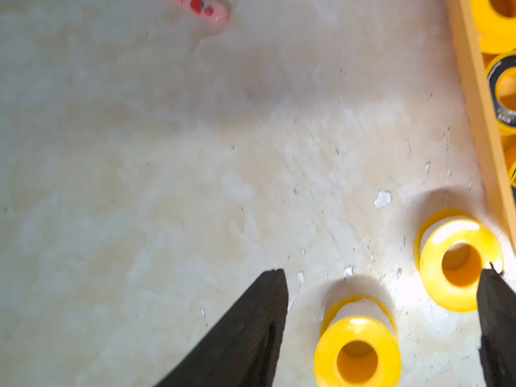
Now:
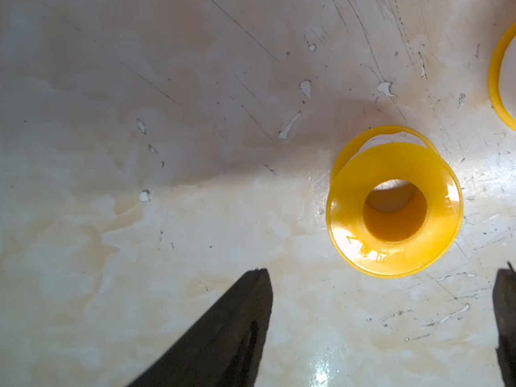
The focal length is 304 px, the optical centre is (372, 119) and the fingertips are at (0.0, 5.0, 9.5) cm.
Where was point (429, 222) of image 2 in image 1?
[381, 370]
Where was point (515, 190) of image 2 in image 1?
[448, 332]
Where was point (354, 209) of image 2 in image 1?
[330, 364]
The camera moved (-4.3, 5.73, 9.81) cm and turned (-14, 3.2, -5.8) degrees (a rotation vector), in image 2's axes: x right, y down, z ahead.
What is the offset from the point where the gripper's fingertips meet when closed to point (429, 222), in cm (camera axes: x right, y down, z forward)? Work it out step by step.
Match in image 1: (381, 370)
Lens distortion: small
Without the rotation = (381, 370) rotated by (14, -3.2, 5.8) degrees = (346, 264)
Shift in x = 346 - 429 = -83 px
Pixels from centre = 346 - 372 = -26 px
Depth = (focal length · move right - pixels from centre · move ahead) / shift = (304 · (-4.3) - (-26) · 9.81) / (-83) = (-1307.2 - (-255.06)) / (-83) = -1052.14 / (-83) = 12.7 cm
Right of the camera ≈ 2.4 cm
Down from the camera ≈ 4.1 cm
Offset = (right, down, depth) - fingertips = (2.4, 4.1, 12.7) - (0.0, 5.0, 9.5) = (2.4, -0.9, 3.2) cm
Between the fingers? no
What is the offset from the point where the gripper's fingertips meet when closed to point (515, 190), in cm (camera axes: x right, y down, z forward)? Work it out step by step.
Match in image 1: (448, 332)
Lens distortion: small
Without the rotation = (448, 332) rotated by (14, -3.2, 5.8) degrees = (406, 239)
Shift in x = 406 - 515 = -109 px
Pixels from centre = 406 - 372 = 34 px
Depth = (focal length · move right - pixels from centre · move ahead) / shift = (304 · (-4.3) - 34 · 9.81) / (-109) = (-1307.2 - 333.54) / (-109) = -1640.74 / (-109) = 15.1 cm
Right of the camera ≈ 7.1 cm
Down from the camera ≈ 3.3 cm
Offset = (right, down, depth) - fingertips = (7.1, 3.3, 15.1) - (0.0, 5.0, 9.5) = (7.1, -1.7, 5.6) cm
Between the fingers? no
